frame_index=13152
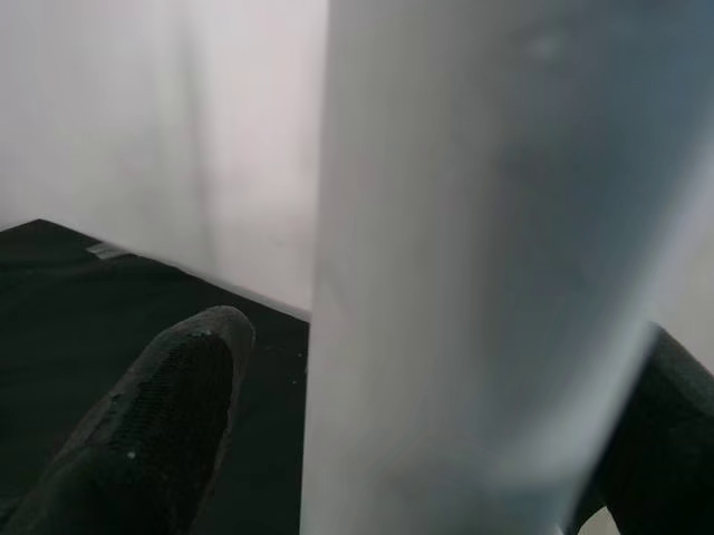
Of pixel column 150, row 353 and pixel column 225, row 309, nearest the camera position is pixel column 150, row 353.
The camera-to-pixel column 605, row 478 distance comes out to 8 cm.
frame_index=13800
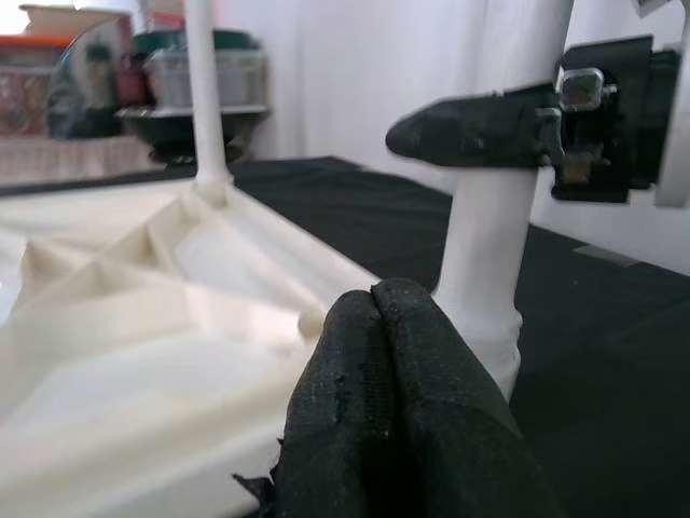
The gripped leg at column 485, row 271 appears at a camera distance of 19 cm.
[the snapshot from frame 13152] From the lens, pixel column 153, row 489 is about 6 cm away.
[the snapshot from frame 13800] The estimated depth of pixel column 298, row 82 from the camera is 95 cm.
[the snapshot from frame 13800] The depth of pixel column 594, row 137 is 15 cm.
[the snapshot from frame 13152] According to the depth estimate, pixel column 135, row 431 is 6 cm from the camera.
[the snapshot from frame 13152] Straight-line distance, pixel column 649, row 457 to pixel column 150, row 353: 8 cm.
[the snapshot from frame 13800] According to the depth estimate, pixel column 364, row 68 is 80 cm from the camera.
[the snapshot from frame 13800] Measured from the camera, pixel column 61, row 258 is 34 cm away.
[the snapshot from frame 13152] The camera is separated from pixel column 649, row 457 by 7 cm.
